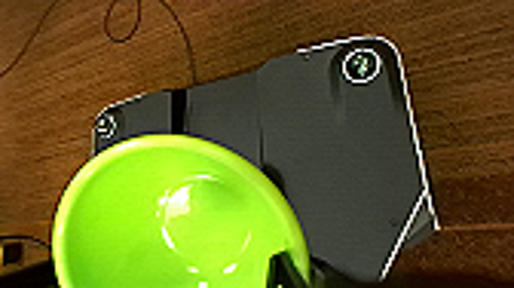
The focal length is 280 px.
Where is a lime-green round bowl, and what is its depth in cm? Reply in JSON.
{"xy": [175, 219], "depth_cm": 17.0}
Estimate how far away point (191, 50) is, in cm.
77.9
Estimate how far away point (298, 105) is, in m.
0.452
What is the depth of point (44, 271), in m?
0.130
